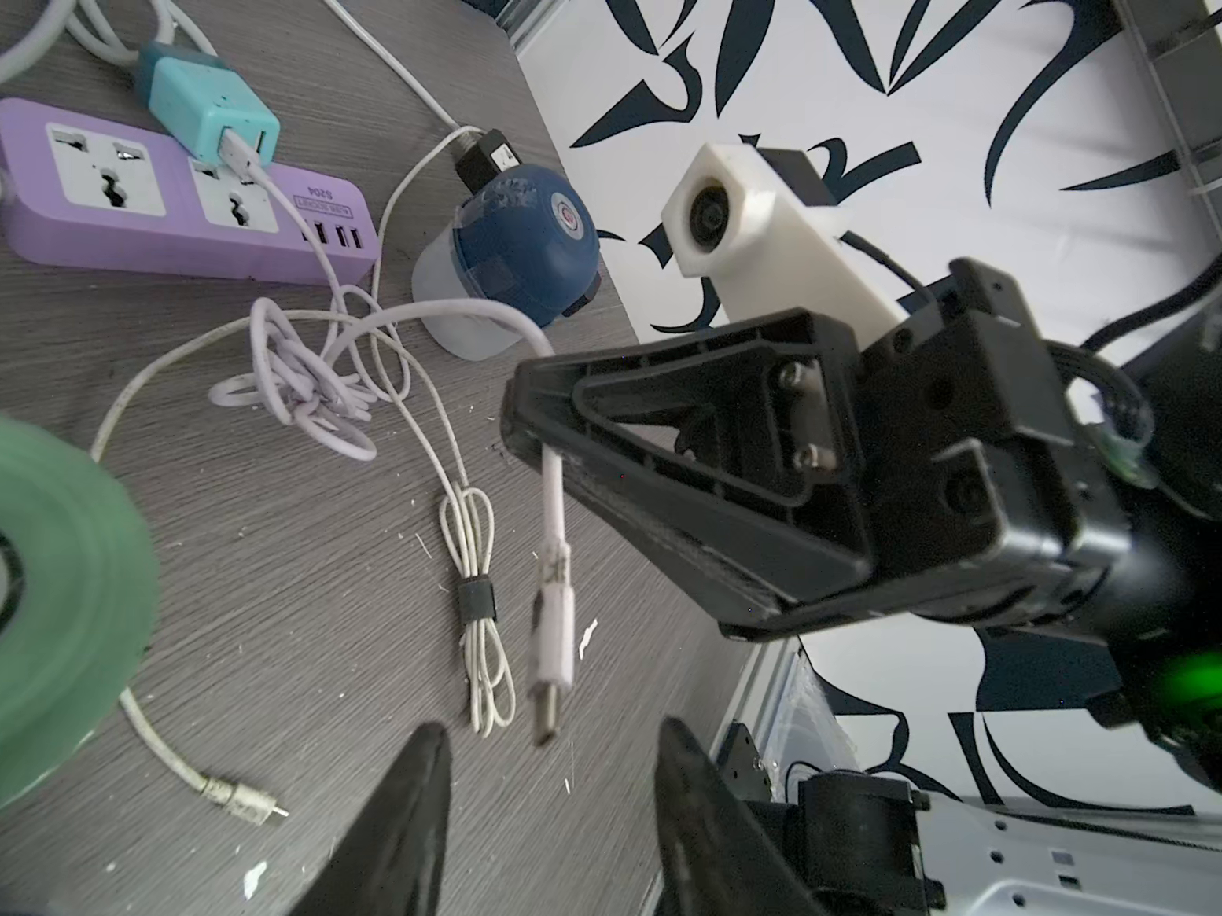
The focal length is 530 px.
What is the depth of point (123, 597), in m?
0.119
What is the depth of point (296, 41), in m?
0.362
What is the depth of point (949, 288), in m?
0.119
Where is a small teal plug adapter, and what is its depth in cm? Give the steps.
Location: (195, 93)
Edges: (173, 136), (237, 73)
Apparent size = sqrt((237 - 173)^2 + (136 - 73)^2) = 90 px
True size: about 4.2 cm
Depth = focal length * true size / apparent size = 530 * 4.2 / 90 = 24.7 cm
